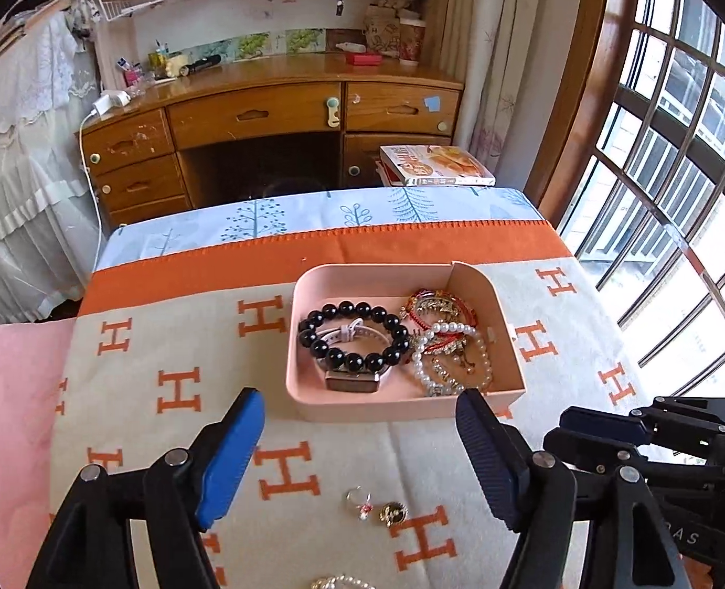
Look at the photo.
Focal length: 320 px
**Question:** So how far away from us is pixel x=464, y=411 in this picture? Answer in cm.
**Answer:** 10.6 centimetres

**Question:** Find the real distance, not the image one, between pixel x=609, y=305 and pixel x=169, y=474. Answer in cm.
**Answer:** 174.3 centimetres

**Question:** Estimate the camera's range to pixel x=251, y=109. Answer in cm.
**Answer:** 73.5 centimetres

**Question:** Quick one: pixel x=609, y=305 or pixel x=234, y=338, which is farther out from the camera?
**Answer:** pixel x=609, y=305

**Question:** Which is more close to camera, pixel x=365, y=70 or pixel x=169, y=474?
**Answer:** pixel x=169, y=474

